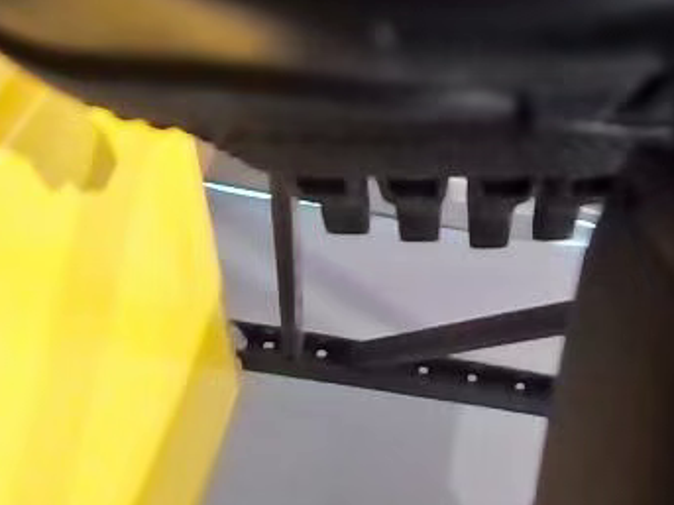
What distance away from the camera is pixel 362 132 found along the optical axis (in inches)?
2.51

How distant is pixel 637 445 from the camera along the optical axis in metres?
0.051

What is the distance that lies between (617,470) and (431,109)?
41mm

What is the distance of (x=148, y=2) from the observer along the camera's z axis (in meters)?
0.054

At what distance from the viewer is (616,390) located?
55mm

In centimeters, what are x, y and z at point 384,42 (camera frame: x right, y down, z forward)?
(0.4, -1.8, 5.3)

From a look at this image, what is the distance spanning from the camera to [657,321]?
0.049 metres

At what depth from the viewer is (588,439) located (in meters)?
0.059

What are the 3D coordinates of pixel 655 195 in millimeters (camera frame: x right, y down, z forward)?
(31, -6, 53)

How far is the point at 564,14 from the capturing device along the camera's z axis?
48mm

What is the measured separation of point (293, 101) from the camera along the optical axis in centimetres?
5.8

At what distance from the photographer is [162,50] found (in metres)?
0.056

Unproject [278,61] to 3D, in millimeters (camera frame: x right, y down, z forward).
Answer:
(-5, -17, 55)

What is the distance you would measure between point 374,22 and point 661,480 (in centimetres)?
4.9
